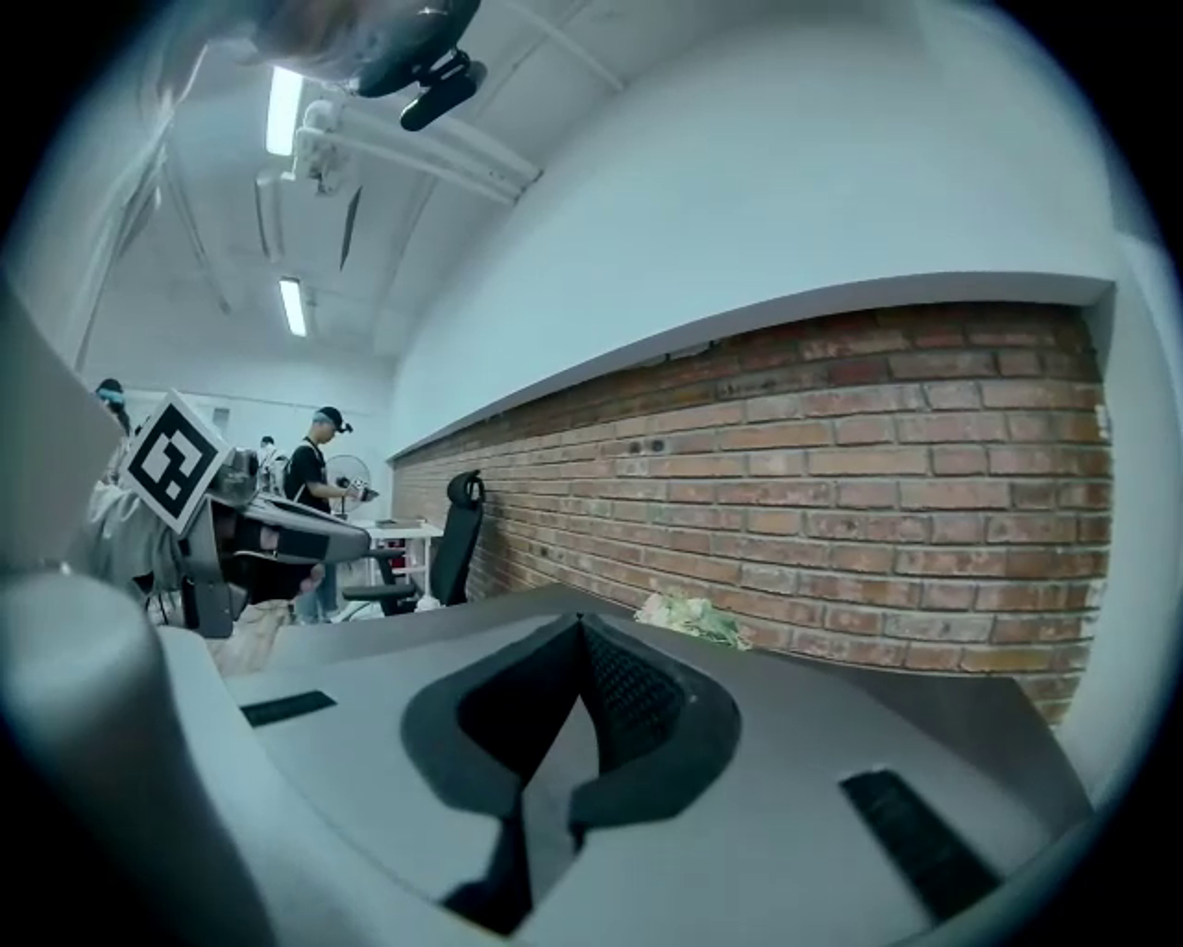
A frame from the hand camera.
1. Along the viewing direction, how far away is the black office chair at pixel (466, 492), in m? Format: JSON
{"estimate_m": 1.140}
